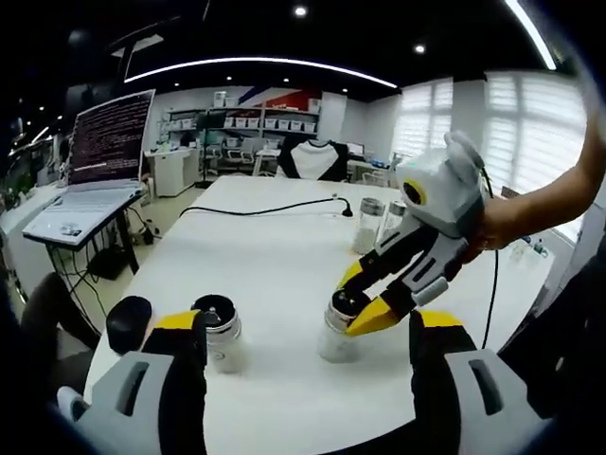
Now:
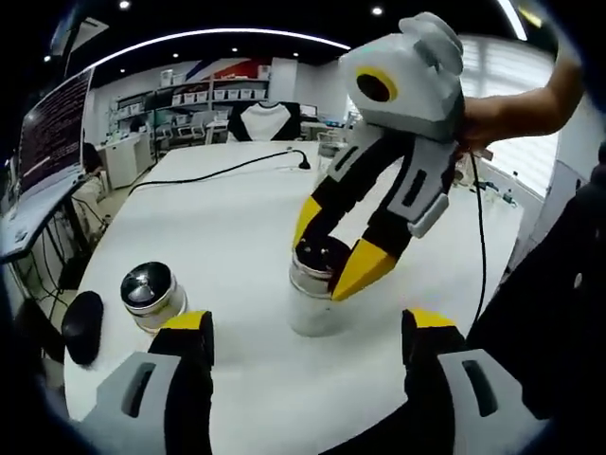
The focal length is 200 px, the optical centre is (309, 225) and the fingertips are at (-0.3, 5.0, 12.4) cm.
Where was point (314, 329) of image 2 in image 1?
[337, 357]
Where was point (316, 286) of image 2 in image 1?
[341, 325]
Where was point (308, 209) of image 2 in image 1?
[352, 270]
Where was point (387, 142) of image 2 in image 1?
[421, 232]
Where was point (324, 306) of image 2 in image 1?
[347, 341]
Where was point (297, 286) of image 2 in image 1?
[329, 324]
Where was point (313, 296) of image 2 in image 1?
[338, 332]
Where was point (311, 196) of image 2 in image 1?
[358, 261]
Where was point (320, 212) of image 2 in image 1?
[360, 273]
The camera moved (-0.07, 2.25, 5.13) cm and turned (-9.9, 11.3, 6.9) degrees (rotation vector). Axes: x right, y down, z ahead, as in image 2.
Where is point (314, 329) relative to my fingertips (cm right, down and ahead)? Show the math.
In image 1: (337, 357)
Lens distortion: too large to triangulate
Depth by eye ≈ 16.2 cm
Right of the camera ≈ 0.5 cm
Down from the camera ≈ 9.3 cm
Offset = (right, down, depth) − fingertips = (0.5, 9.3, 16.2) − (-0.3, 5.0, 12.4) = (0.8, 4.3, 3.8) cm
Is that point where the fingertips would close? no
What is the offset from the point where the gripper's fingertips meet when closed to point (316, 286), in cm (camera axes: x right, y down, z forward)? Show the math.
In image 1: (341, 325)
Lens distortion: small
With the camera's turn undone = (341, 325) rotated by (9.9, -11.3, -6.9) degrees = (309, 282)
Disparity in x = 309 − 316 = -7 px, too small to triangulate
Depth by eye ≈ 13.3 cm
Right of the camera = (x − centre x) × depth / focal length = (316 − 309) × 13.3 / 200 = 0.5 cm
Down from the camera = (y − centre y) × depth / focal length = (286 − 225) × 13.3 / 200 = 4.1 cm
Offset = (right, down, depth) − fingertips = (0.5, 4.1, 13.3) − (-0.3, 5.0, 12.4) = (0.8, -0.9, 0.9) cm
Is that point where the fingertips would close? maybe
